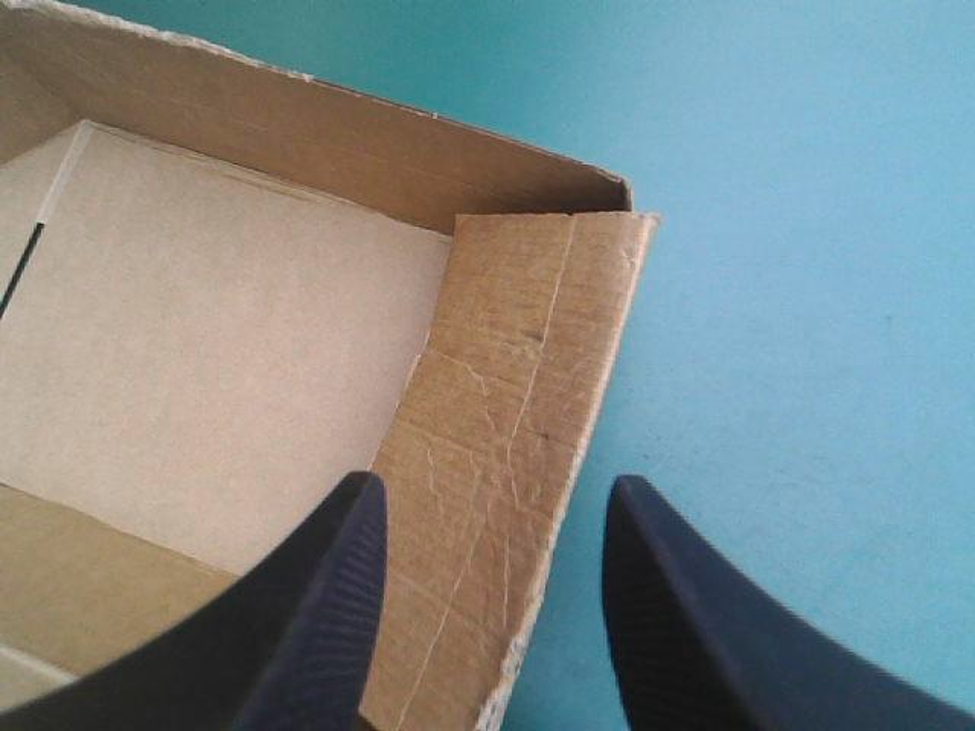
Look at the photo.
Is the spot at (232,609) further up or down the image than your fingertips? Down
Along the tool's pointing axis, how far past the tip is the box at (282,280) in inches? 8.9 inches
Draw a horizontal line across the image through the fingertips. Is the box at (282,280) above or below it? Above
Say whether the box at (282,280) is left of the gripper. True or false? True
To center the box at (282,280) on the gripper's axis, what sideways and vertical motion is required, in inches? Left 3.7 inches; down 1.1 inches
